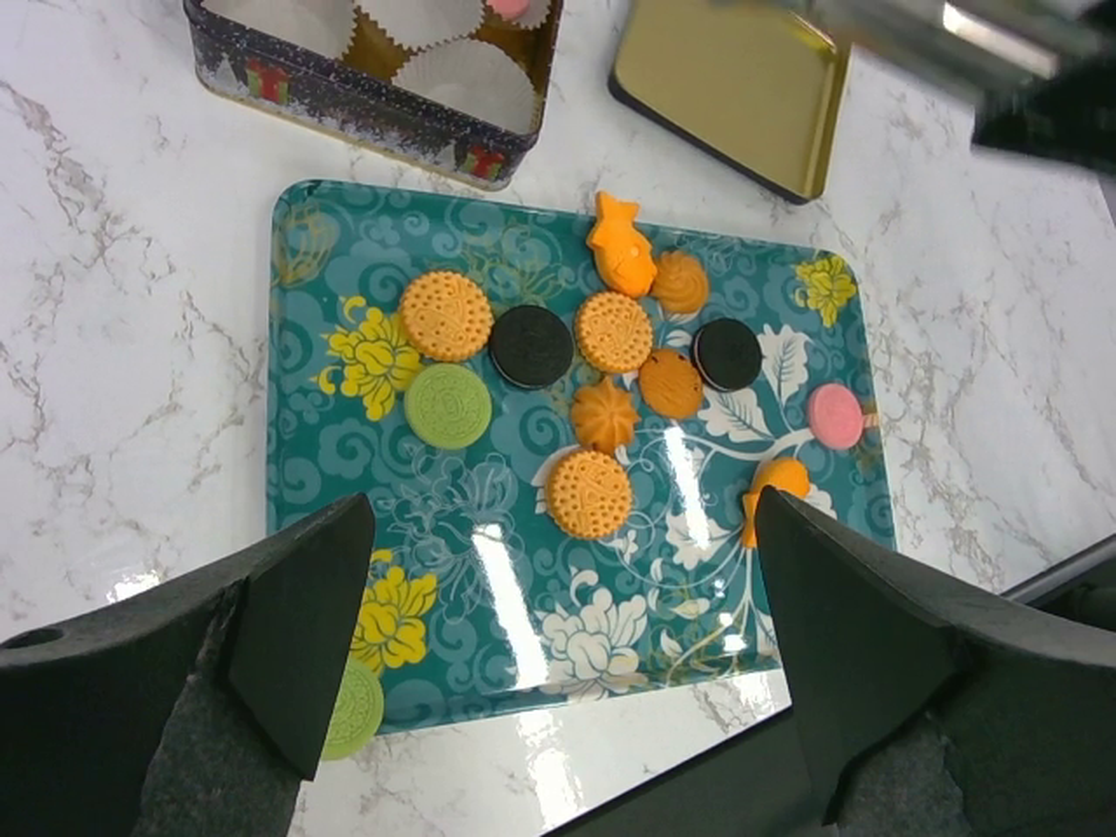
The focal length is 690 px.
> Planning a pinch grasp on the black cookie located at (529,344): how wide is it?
4.6cm
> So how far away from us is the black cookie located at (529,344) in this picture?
36.7cm
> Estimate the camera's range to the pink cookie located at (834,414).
45.1cm
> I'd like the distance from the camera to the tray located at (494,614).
34.4cm
